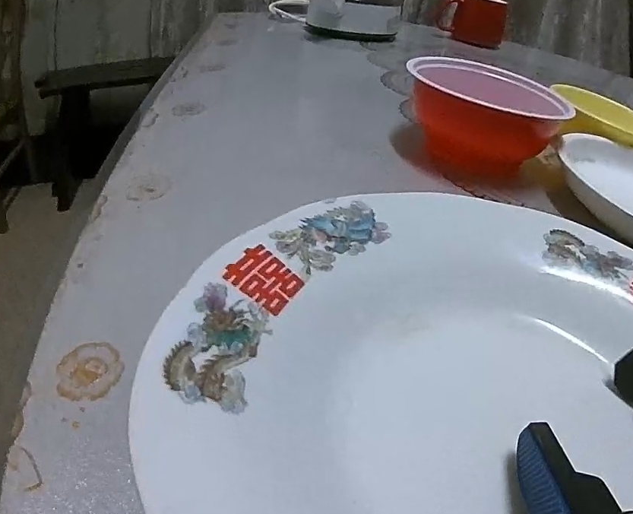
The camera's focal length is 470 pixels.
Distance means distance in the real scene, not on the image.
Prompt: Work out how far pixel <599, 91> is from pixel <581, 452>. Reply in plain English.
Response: 686 mm

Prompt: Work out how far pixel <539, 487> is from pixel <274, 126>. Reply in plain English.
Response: 279 mm

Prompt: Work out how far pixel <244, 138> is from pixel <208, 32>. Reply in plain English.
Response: 387 mm

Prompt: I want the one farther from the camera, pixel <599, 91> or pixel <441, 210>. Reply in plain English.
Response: Pixel <599, 91> sits farther back.

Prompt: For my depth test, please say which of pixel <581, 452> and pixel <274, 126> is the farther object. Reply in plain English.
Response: Pixel <274, 126>, I'd say.

